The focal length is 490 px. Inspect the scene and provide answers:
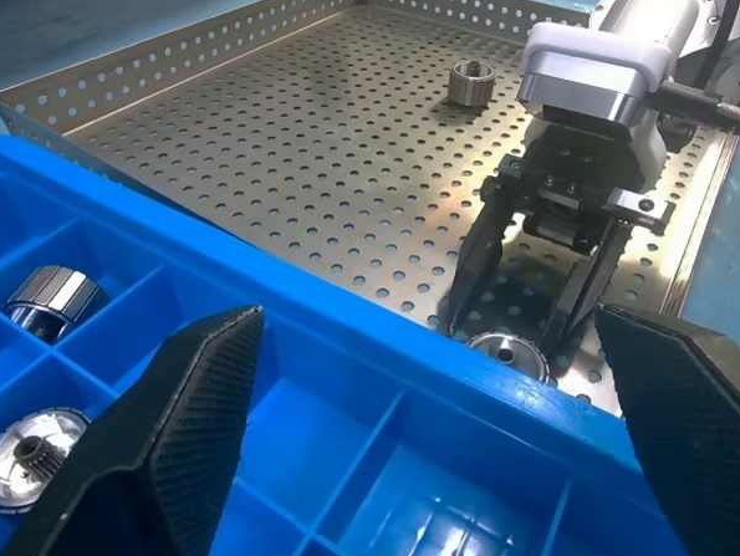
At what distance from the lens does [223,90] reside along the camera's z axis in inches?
16.32

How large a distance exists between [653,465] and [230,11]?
1.615 ft

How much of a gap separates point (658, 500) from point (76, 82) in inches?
16.84

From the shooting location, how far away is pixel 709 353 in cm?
7.0

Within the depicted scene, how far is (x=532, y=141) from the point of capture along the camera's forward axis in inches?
8.91

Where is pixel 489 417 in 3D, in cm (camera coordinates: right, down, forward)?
(3.5, 4.2, 14.4)

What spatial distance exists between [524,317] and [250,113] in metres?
0.271

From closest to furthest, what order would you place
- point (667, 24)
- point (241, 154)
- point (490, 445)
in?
point (490, 445), point (667, 24), point (241, 154)

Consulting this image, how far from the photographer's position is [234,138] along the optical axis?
0.358m

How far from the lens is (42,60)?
17.53 inches

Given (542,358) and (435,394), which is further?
(542,358)

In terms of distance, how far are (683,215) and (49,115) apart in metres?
0.436

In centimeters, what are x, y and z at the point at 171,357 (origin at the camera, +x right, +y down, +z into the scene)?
(-3.1, 1.2, 7.5)

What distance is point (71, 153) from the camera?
29.2 centimetres

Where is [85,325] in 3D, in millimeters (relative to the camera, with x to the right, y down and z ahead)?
(-106, 18, 180)

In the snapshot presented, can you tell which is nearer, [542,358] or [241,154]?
[542,358]

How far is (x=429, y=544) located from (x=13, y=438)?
14.1 centimetres

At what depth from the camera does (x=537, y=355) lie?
20.5 cm

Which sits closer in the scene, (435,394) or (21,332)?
(435,394)

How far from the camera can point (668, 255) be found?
10.50 inches

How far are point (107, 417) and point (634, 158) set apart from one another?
212 mm

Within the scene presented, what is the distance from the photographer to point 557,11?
45.9cm

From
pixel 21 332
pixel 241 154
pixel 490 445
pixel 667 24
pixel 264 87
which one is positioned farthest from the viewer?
pixel 264 87
